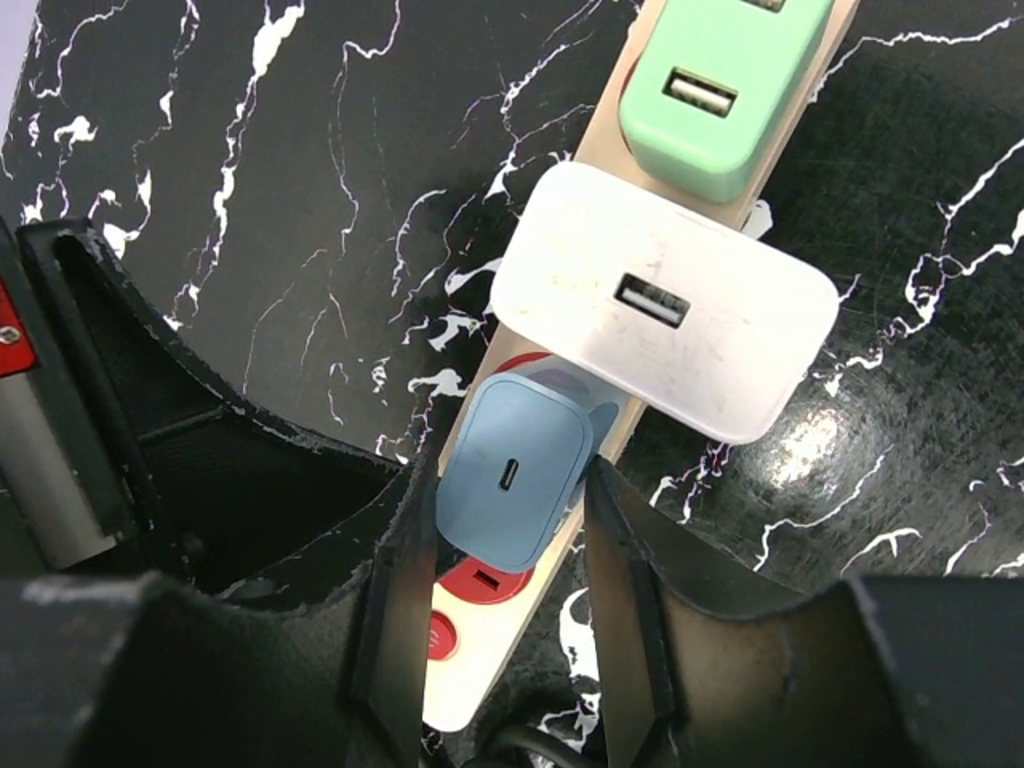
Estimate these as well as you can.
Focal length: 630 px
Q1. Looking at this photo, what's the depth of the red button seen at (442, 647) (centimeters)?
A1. About 19.5 cm.

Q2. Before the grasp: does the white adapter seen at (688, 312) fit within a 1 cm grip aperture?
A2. No.

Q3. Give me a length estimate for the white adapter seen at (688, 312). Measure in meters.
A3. About 0.054 m.

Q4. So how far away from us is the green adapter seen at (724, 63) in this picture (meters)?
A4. About 0.108 m.

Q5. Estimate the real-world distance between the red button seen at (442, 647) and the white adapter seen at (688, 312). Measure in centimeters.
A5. About 14.0 cm.

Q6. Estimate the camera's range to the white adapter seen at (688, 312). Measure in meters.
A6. About 0.104 m.

